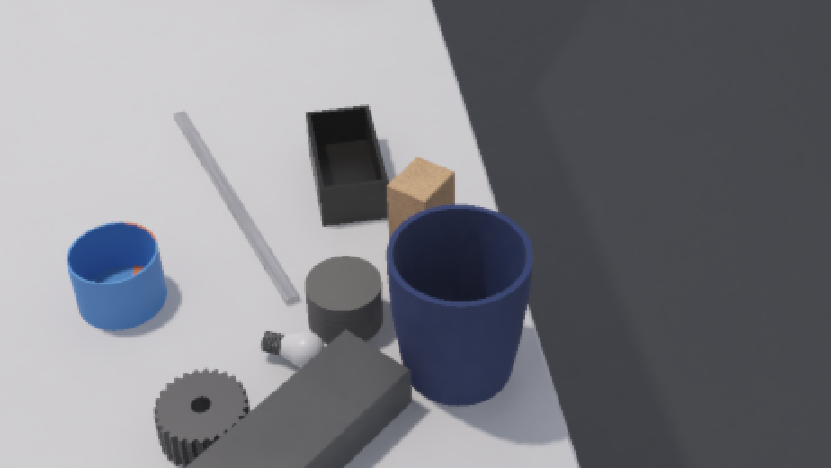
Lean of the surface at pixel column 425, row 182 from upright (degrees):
89
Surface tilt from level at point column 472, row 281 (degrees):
84
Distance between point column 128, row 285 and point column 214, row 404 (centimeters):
9
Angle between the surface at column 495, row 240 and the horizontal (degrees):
88
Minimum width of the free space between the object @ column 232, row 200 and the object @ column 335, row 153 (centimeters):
4
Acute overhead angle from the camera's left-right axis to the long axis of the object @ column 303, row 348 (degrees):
16
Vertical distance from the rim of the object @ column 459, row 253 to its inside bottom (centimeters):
7
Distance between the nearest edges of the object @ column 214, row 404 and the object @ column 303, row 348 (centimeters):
3
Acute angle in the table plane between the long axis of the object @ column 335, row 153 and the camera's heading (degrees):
10
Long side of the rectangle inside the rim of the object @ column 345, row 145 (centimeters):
7
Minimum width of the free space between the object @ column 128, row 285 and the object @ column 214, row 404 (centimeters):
7
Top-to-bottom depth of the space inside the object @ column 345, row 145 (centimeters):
3
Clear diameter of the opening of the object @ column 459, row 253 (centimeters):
7
